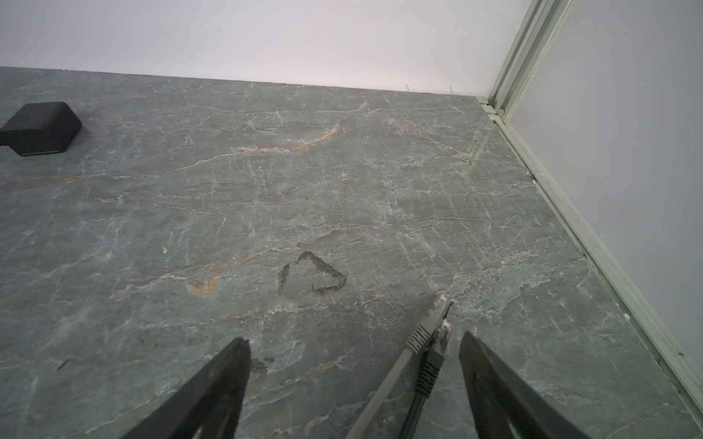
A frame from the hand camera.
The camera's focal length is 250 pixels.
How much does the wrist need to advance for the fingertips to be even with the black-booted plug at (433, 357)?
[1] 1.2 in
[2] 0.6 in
[1] 1.2 in
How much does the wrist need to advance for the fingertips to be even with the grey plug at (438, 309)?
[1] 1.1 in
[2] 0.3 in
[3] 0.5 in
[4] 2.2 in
[4] 2.2 in
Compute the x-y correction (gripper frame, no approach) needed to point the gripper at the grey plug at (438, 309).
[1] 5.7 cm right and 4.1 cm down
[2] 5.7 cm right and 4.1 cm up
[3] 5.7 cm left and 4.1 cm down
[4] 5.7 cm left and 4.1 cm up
[1] 5.7 cm right and 4.1 cm down
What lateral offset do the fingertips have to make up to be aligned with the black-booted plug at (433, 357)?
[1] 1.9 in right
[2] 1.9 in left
[1] 1.9 in right
